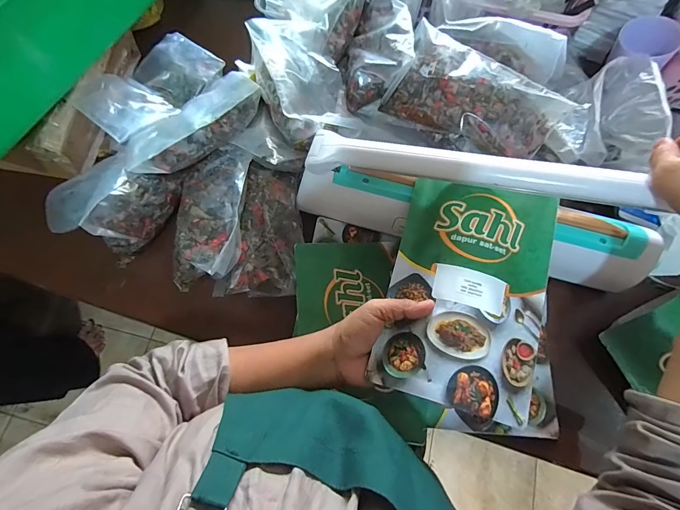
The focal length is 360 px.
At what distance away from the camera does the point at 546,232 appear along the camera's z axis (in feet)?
1.234

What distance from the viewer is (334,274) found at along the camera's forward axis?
442mm

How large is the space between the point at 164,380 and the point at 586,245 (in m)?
0.455

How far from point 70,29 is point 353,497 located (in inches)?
23.00

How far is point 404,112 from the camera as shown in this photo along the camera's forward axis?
435 millimetres

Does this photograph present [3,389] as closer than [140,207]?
No

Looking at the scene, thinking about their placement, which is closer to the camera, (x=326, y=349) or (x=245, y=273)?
(x=326, y=349)

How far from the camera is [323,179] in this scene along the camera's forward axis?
1.462 ft

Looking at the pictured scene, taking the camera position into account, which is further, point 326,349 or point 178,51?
point 178,51

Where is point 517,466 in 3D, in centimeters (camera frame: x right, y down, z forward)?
(50.9, 60.6, 104.2)

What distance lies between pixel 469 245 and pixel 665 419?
7.45 inches

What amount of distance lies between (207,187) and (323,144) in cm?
15.4

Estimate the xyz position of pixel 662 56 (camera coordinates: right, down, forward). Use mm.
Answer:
(404, -249, 457)

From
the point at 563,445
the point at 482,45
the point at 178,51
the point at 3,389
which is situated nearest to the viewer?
the point at 563,445

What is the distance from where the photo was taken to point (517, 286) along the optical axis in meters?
0.355

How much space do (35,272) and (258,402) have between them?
0.335 metres

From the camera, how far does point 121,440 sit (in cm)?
25.1

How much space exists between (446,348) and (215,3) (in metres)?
0.697

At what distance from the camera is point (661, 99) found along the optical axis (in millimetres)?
405

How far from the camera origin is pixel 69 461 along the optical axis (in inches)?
8.97

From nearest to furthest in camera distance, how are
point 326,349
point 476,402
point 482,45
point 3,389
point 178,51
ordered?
point 476,402 → point 326,349 → point 482,45 → point 178,51 → point 3,389

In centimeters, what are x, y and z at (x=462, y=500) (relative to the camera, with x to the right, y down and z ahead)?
(34.1, 68.4, 101.6)

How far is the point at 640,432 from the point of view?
0.271 metres
